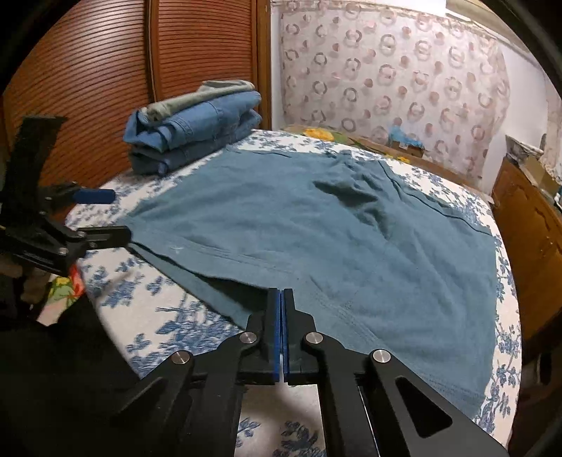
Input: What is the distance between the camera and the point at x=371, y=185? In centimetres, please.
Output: It's 29.0 centimetres away.
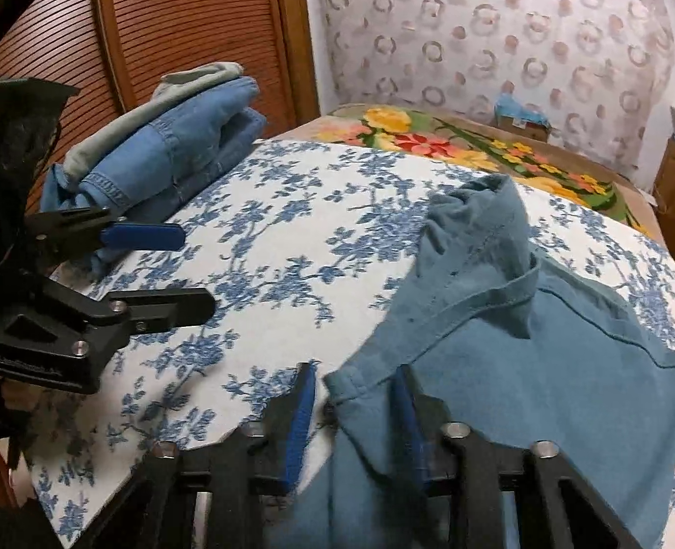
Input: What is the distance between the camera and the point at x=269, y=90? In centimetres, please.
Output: It's 105.5 centimetres away.
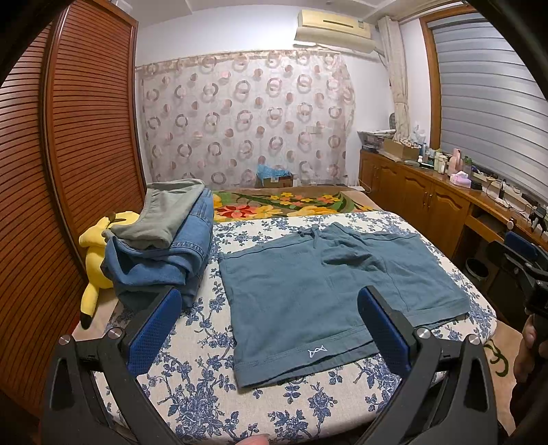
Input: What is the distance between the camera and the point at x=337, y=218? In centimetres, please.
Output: It's 53.0 centimetres away.
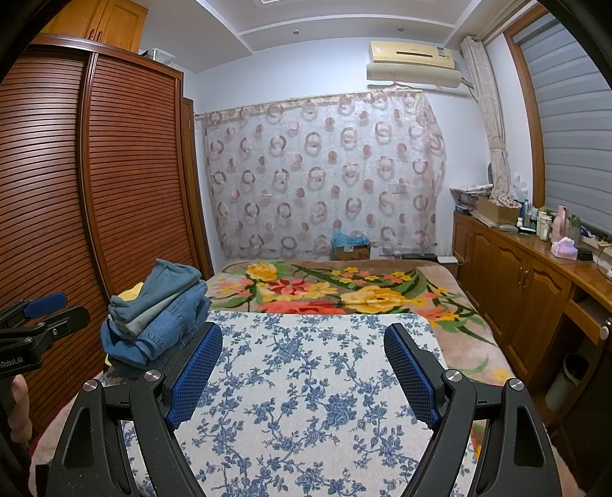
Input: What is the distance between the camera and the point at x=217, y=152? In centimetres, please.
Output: It's 226.0 centimetres away.
